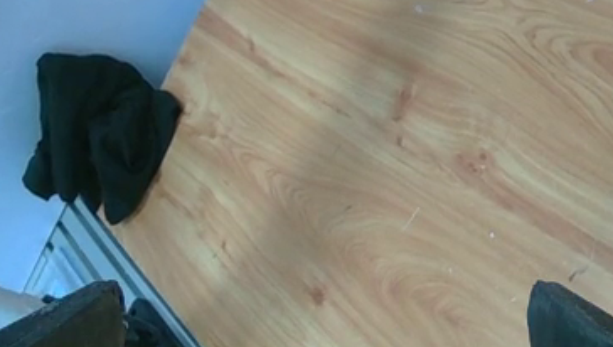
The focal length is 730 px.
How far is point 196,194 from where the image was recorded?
0.726m

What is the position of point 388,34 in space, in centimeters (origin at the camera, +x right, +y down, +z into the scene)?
(6.9, -11.5, 60.3)

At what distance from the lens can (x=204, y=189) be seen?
2.360ft

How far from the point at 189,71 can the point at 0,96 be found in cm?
19.8

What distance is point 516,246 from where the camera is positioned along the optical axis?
1.561 feet

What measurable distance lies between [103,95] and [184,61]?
0.093m

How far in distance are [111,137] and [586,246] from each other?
503 mm

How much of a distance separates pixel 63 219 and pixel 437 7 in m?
0.535

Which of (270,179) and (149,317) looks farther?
(149,317)

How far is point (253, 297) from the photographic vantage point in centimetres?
63.4

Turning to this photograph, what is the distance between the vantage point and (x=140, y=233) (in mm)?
775

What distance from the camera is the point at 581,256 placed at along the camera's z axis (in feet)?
1.455

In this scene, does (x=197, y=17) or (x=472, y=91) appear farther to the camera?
(x=197, y=17)

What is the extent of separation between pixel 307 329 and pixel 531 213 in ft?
0.689

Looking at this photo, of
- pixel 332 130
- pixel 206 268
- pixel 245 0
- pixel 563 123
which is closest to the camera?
pixel 563 123

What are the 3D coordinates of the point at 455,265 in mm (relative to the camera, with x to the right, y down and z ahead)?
(106, 65, 505)

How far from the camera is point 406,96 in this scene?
573mm

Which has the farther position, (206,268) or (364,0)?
(206,268)

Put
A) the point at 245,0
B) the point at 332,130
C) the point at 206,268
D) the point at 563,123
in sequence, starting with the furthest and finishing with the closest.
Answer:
the point at 245,0, the point at 206,268, the point at 332,130, the point at 563,123

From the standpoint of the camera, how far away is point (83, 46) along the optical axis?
808mm

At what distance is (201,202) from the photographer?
28.19 inches

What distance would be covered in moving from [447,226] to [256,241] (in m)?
0.198

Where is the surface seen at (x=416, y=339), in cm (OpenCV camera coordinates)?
(8.0, 11.9, 51.0)
